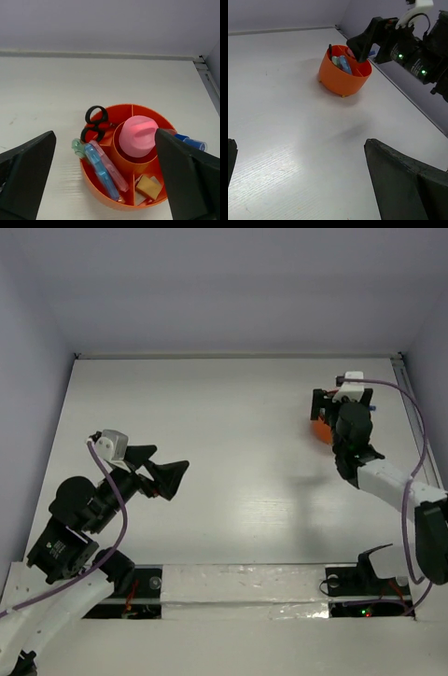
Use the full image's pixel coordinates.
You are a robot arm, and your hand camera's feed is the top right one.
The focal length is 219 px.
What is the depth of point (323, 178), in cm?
48.0
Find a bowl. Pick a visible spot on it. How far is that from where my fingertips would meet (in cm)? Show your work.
Where the fingertips would meet: pixel (299, 143), depth ≈ 14.9 cm
Bowl: pixel (344, 78), depth ≈ 60.5 cm
Forward = object depth − fingertip depth = 60.5 − 14.9 = 45.6 cm
Right of the fingertips ≈ 10.4 cm
Down from the fingertips ≈ -12.9 cm
Straight-line distance = √(forward² + right² + down²) = √(45.6² + 10.4² + (-12.9)²) = 48.5 cm
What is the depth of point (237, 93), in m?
0.54
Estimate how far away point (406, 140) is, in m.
0.65
